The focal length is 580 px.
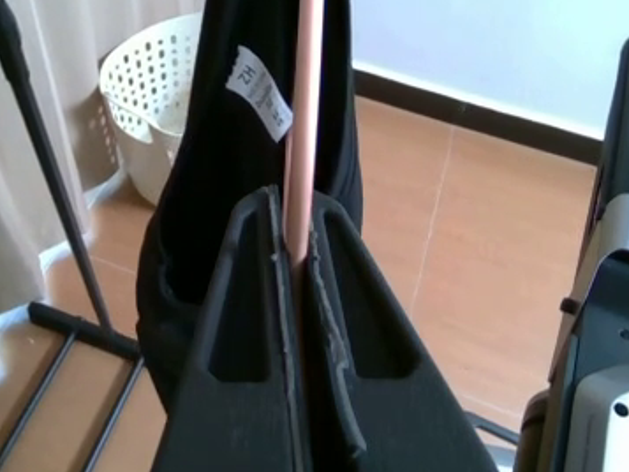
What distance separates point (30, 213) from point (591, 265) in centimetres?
105.7

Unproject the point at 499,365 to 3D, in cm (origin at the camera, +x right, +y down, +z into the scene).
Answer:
(40.7, 28.9, 132.8)

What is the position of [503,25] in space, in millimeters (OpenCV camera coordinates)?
(472, -535, 1506)

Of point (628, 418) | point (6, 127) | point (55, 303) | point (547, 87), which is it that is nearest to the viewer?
point (628, 418)

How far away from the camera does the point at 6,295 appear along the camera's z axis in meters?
1.125

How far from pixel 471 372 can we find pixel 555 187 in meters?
0.636

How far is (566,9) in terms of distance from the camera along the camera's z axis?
1423mm

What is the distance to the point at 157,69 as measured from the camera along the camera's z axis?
138.1 cm

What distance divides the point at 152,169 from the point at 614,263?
3.460 feet

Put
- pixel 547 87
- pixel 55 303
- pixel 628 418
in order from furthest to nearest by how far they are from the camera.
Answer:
pixel 547 87
pixel 55 303
pixel 628 418

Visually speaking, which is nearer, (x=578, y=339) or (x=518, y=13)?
(x=578, y=339)

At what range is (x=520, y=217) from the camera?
1.574 m

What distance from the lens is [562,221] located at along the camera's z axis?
5.202ft

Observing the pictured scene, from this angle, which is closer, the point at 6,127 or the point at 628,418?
the point at 628,418

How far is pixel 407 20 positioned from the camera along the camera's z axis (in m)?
1.585

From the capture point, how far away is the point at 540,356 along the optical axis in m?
1.353

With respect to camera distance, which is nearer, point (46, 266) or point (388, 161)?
point (46, 266)

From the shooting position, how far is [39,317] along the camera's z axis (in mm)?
1203

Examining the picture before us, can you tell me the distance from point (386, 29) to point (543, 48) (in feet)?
1.339

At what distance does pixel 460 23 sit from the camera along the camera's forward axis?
60.63 inches

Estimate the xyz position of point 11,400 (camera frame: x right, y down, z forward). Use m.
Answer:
(-0.625, 0.341, 1.109)

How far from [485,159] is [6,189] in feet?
4.116

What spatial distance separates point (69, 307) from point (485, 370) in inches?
37.16
